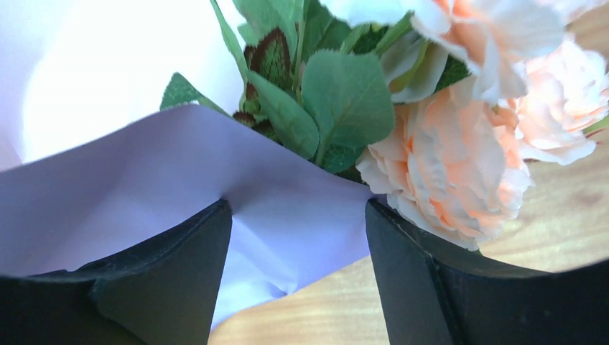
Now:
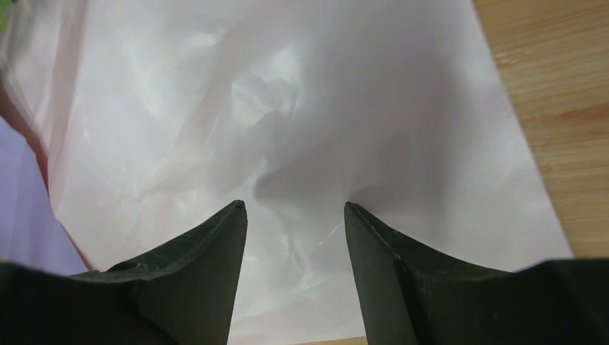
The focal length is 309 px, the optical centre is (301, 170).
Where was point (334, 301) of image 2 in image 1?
out of view
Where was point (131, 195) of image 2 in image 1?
out of view
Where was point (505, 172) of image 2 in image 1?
out of view
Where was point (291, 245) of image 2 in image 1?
out of view
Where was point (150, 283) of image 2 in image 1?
on the gripper
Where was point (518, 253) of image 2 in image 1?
out of view
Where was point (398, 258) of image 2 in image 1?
on the gripper
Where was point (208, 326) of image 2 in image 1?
on the gripper
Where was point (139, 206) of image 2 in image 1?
out of view
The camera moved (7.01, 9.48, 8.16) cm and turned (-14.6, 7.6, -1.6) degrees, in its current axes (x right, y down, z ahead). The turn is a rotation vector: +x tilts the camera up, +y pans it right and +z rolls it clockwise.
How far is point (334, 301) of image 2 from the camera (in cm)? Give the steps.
Same point in image 1: out of view, so can't triangulate
Depth by eye: about 16.9 cm
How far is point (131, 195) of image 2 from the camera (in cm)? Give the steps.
Same point in image 1: out of view, so can't triangulate
Depth by eye: about 19.7 cm
